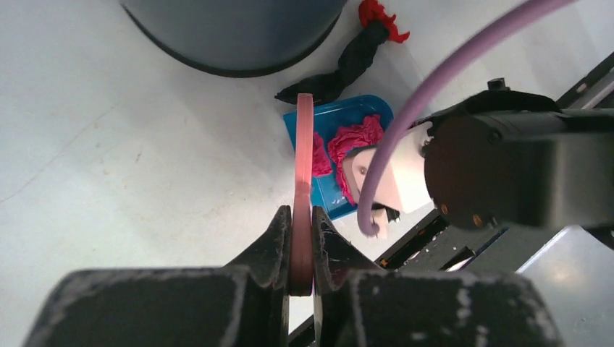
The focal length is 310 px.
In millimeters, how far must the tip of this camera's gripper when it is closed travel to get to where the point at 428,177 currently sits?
75

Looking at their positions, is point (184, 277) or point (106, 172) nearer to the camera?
point (184, 277)

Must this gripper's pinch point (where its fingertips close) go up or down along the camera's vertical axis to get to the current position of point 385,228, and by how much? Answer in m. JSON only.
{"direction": "down", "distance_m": 0.023}

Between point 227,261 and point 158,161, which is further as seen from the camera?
point 227,261

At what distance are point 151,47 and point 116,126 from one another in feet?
0.275

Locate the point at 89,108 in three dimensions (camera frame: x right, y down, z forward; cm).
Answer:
(-20.9, -6.3, 29.4)

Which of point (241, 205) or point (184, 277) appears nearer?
point (184, 277)

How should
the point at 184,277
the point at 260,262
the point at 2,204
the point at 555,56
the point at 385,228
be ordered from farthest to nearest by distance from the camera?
the point at 555,56 → the point at 2,204 → the point at 385,228 → the point at 260,262 → the point at 184,277

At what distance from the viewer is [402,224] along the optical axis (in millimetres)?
377

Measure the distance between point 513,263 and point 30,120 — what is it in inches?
22.49

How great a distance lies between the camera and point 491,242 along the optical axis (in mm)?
401

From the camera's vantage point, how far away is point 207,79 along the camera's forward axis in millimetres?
312

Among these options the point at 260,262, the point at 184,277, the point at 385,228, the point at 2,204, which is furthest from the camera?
the point at 2,204

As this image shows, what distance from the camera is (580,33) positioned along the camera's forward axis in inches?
15.41

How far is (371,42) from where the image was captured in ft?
1.060

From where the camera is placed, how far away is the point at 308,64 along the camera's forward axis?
1.081ft

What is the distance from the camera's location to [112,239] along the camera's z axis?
0.314m

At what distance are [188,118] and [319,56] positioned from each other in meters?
0.151

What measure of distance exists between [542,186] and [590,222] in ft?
0.092

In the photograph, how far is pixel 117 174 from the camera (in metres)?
0.307

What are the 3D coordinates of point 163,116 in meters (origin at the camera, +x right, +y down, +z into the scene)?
(-0.144, -0.059, 0.308)

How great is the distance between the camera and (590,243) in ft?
1.429

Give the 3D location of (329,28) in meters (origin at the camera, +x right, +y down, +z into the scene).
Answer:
(0.021, -0.152, 0.320)

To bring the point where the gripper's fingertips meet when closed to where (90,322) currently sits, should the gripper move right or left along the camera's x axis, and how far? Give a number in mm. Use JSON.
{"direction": "left", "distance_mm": 21}

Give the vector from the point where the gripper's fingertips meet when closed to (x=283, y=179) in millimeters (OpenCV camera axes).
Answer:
(-26, -12, 191)

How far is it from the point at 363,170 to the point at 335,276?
0.539 feet

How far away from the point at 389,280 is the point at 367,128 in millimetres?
320
